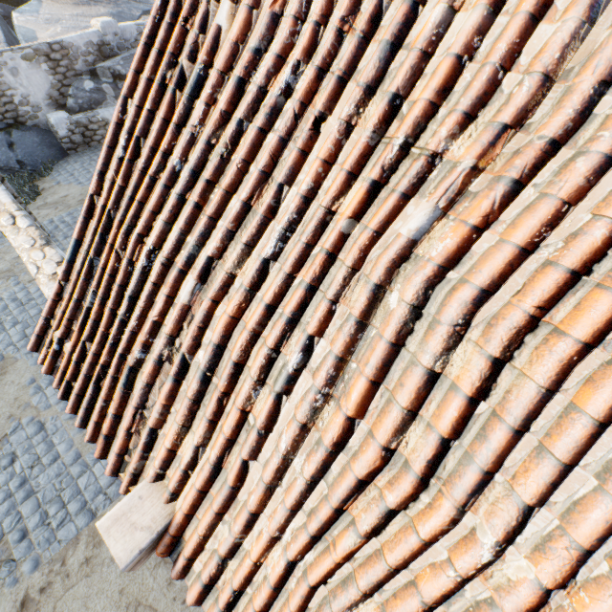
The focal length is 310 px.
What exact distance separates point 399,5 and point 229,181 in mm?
1316

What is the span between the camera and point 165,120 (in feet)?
7.75

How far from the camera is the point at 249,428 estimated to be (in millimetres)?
1924

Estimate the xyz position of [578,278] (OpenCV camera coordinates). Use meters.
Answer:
(1.08, -0.11, 1.22)

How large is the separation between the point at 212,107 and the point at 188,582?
10.8ft

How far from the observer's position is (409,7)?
1538 mm

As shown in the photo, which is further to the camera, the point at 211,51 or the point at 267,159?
the point at 211,51

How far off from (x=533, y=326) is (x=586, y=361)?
218 mm

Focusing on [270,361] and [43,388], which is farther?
[43,388]

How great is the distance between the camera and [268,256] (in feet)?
6.15

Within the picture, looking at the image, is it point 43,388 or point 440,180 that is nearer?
point 440,180

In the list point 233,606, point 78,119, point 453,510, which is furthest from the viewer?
point 78,119

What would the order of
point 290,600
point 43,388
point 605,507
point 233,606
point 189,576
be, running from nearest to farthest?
1. point 605,507
2. point 290,600
3. point 233,606
4. point 189,576
5. point 43,388

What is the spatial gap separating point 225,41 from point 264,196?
1201 mm

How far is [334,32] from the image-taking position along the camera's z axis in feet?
5.57

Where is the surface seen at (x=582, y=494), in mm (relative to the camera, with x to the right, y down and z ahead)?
(1073, 732, 1187)

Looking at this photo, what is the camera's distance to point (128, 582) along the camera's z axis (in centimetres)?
428

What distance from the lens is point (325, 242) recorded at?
5.55 feet

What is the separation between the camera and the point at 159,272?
2.29 metres

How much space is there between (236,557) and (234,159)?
2580 millimetres

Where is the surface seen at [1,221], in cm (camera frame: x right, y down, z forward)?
(-447, -124, 449)

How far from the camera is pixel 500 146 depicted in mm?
1351

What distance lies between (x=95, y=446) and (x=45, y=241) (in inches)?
139
